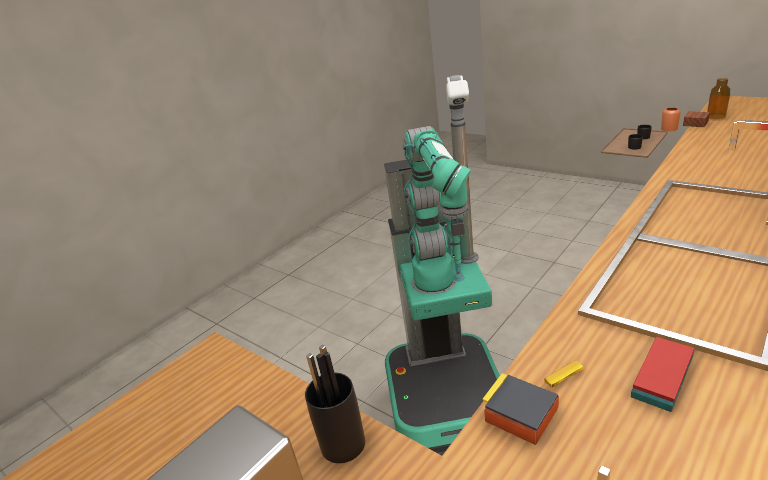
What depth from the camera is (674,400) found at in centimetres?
118.5

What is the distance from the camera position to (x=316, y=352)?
2.97m

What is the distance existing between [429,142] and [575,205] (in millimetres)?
2956

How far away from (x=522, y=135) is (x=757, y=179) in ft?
8.83

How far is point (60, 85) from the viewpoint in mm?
2699

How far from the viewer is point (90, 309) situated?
3064 mm

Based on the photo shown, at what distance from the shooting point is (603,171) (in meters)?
4.37

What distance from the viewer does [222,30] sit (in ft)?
10.98

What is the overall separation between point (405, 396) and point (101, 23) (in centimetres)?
252.7

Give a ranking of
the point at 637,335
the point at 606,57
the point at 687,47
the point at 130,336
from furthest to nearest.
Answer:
the point at 606,57 → the point at 687,47 → the point at 130,336 → the point at 637,335

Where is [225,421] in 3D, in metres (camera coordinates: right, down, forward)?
(-0.341, 0.390, 1.106)

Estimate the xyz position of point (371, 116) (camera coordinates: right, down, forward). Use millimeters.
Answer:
(-113, -1116, 4647)

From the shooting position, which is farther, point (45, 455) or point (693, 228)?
point (693, 228)

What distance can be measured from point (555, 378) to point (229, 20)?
308.9 cm

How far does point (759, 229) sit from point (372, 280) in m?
2.26

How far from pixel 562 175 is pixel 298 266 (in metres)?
2.48

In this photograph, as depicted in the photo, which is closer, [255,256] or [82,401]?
[82,401]

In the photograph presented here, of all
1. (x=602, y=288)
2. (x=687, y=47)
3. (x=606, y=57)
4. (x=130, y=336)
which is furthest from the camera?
(x=606, y=57)

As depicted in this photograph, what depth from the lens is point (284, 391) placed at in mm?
1426

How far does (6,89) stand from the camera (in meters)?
2.52

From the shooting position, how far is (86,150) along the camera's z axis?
2.86m

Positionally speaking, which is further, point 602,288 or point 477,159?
point 477,159

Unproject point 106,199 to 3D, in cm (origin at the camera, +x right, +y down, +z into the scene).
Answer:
(-162.0, -23.6, 300.2)
